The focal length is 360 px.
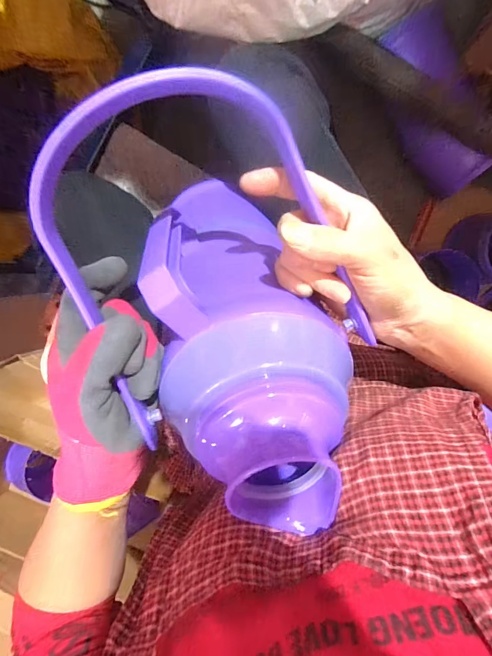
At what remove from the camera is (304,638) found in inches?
6.68

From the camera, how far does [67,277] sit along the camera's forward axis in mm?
211

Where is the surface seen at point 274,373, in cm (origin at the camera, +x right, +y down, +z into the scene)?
(2.0, 3.2, 25.2)

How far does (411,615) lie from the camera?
164 millimetres

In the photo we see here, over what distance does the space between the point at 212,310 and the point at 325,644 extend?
191mm

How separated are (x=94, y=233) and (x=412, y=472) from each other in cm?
37.5

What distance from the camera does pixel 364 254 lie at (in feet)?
0.713

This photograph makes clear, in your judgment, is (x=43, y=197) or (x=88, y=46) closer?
(x=43, y=197)

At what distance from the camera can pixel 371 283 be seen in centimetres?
22.4

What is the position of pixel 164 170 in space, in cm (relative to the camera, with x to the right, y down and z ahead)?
(-15.6, -30.1, 68.9)

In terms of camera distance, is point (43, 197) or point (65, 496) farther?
point (65, 496)

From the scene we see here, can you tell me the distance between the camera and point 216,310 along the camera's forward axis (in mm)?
256

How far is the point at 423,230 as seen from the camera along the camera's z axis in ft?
2.862

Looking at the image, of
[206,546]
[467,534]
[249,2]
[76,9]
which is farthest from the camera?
[76,9]

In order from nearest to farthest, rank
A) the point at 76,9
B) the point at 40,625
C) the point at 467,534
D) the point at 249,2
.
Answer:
the point at 467,534 < the point at 40,625 < the point at 249,2 < the point at 76,9

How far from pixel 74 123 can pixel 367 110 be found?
28.75 inches

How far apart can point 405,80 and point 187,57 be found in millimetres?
421

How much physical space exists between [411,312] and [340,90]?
0.654m

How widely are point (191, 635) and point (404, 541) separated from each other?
0.416 ft

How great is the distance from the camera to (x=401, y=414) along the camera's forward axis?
0.823 ft

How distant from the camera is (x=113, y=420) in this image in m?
0.228

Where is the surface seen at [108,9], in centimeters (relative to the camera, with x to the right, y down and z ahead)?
(-29.1, -67.5, 76.2)

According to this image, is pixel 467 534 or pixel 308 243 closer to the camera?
pixel 467 534
